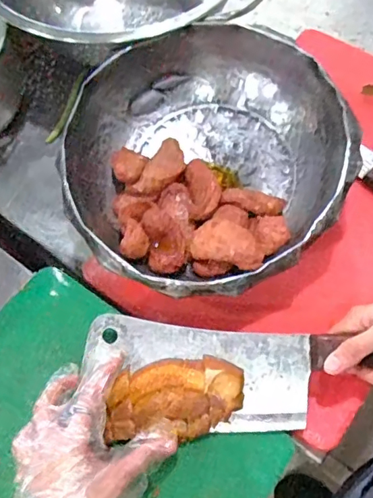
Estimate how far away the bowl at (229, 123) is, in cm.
50.6
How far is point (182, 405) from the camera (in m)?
0.408
